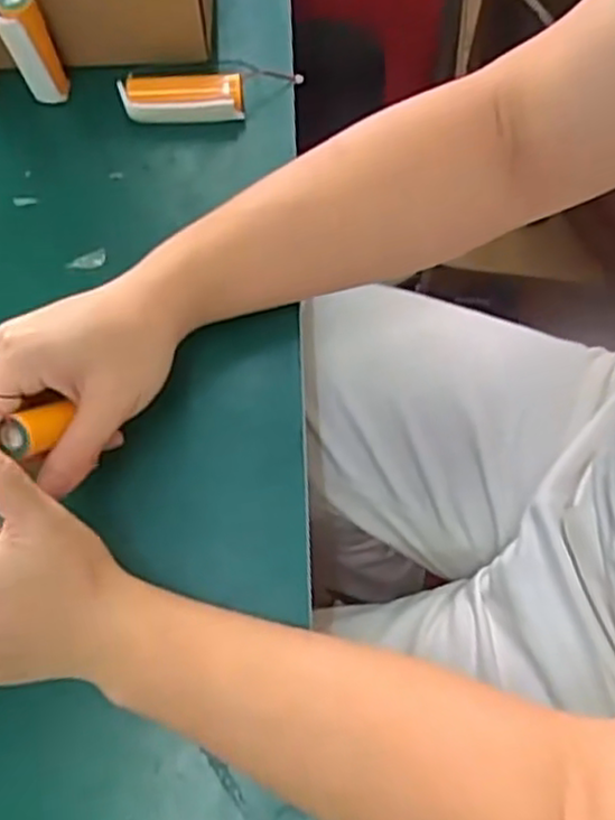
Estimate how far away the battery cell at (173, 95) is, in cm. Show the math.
Edges: (121, 100), (243, 97)
Real size ≈ 7.6 cm
Size in the image = √((243 - 121)² + (100 - 97)²) = 122 px
Focal length ≈ 760 px
Distance = focal length × real size / size in the image = 760 × 7.6 / 122 = 47.3 cm
